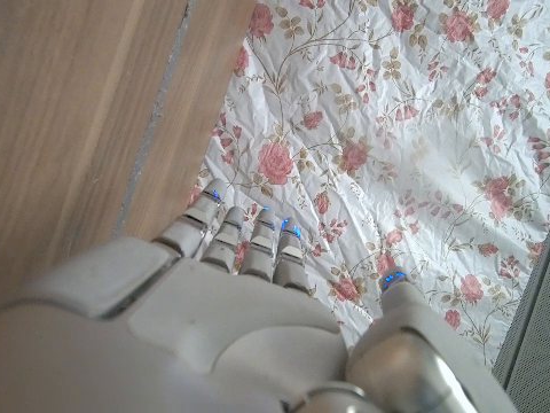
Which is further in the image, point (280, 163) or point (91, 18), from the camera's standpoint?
point (280, 163)

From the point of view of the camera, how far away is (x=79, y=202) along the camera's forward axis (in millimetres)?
205

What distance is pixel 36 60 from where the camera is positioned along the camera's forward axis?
0.456 ft

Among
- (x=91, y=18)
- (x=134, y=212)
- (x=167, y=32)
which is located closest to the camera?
(x=91, y=18)

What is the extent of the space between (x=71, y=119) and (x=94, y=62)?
0.038 meters

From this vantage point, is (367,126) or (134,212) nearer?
(134,212)

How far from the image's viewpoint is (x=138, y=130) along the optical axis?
25.5 cm

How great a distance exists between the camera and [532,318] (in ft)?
3.616

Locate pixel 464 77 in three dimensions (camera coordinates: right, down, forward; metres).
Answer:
(0.412, -0.258, 0.547)

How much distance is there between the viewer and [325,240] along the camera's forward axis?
0.558m

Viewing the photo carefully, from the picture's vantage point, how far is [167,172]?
0.364 meters

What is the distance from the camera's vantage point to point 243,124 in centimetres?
54.1

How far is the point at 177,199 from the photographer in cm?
44.0

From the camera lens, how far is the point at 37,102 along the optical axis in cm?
14.7

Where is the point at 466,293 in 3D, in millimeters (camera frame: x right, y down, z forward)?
(460, 192, 587)

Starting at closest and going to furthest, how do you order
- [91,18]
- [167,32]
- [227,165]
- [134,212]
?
1. [91,18]
2. [167,32]
3. [134,212]
4. [227,165]

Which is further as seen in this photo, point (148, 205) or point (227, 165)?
point (227, 165)

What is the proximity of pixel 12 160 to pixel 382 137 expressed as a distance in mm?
565

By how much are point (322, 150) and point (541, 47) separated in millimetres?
535

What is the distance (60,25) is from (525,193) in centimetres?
82.7

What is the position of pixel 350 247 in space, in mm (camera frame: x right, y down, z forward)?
(168, 84, 560)

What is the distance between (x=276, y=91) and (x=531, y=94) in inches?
22.19

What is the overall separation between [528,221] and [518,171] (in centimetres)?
12.2
